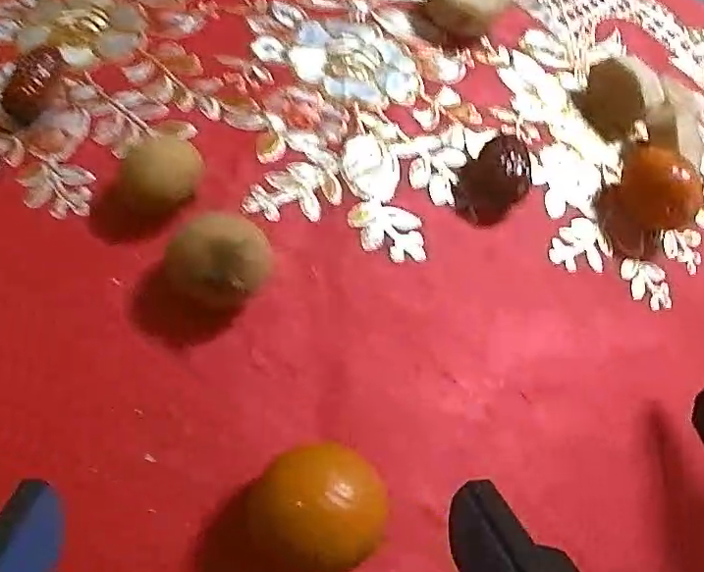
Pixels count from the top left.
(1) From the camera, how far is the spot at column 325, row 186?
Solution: 19.6 cm
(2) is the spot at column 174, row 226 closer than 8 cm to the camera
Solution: no
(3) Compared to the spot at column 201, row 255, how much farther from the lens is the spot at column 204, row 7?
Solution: 6.9 cm
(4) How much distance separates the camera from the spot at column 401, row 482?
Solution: 16.3 cm
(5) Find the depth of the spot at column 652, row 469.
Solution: 18.6 cm
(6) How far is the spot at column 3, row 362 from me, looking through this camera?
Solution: 14.8 cm
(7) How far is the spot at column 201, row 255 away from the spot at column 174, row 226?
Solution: 3.2 cm
